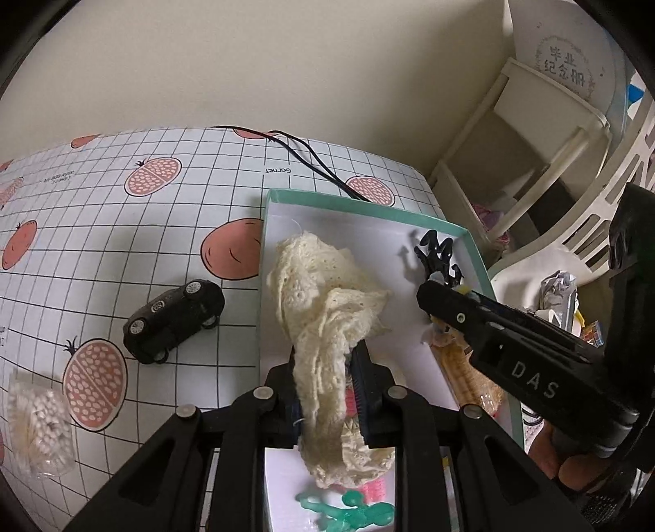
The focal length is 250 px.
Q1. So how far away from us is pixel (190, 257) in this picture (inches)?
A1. 7.1

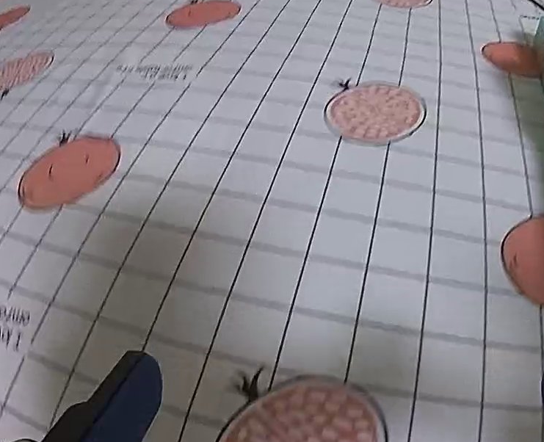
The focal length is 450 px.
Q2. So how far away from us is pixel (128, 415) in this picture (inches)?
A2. 3.6

